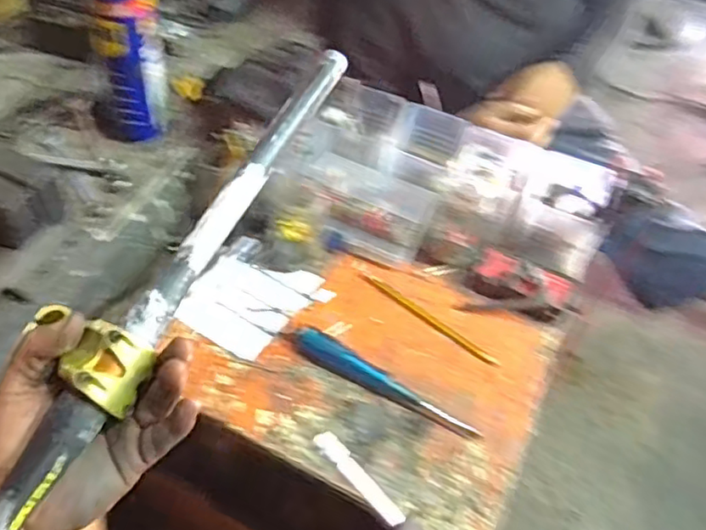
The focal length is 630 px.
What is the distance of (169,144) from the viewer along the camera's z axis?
75.4cm

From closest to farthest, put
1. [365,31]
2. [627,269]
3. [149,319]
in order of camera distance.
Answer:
[149,319]
[365,31]
[627,269]

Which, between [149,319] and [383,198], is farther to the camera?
[383,198]

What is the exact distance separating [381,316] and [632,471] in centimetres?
72.4

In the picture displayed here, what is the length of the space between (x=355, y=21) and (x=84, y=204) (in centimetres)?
52.0

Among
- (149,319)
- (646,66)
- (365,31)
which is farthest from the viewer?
(646,66)

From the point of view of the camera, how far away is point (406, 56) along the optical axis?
989 millimetres

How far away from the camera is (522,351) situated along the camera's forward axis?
0.705 meters

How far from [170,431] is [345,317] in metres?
0.348

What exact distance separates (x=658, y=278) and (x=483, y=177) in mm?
692

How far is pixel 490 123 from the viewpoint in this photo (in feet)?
2.920

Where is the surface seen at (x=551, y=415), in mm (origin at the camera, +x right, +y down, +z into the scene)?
(358, 273, 1215)

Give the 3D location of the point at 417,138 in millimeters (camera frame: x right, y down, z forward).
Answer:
(83, -166, 832)

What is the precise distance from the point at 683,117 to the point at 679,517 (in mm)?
1184

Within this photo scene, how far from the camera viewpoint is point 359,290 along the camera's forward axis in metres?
0.737

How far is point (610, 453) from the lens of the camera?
1222mm

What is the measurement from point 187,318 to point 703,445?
104.9cm

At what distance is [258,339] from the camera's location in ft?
2.232

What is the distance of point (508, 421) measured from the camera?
0.659m

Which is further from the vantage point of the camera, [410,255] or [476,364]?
[410,255]

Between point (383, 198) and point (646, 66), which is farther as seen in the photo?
point (646, 66)

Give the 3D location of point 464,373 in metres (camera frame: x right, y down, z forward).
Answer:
(0.115, 0.113, 0.688)

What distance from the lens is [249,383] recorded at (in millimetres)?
646
